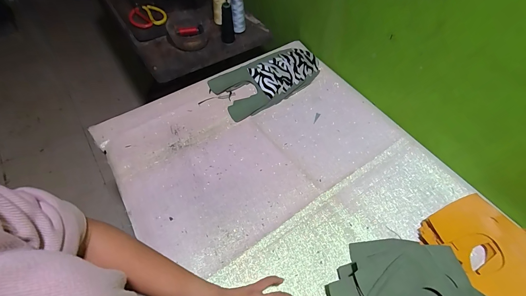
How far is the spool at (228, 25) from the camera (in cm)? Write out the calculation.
Edge pixels: (226, 1), (228, 43)
Actual span ≈ 12.3 cm
Span in the image = √((228 − 226)² + (43 − 1)²) = 42 px
Focal length ≈ 270 px
Distance from the camera = focal length × actual span / span in the image = 270 × 12.3 / 42 = 79.1 cm
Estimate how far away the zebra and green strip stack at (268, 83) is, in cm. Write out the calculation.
Edge pixels: (216, 94), (308, 51)
Actual span ≈ 27.4 cm
Span in the image = √((308 − 216)² + (94 − 51)²) = 102 px
Distance from the camera = focal length × actual span / span in the image = 270 × 27.4 / 102 = 72.5 cm
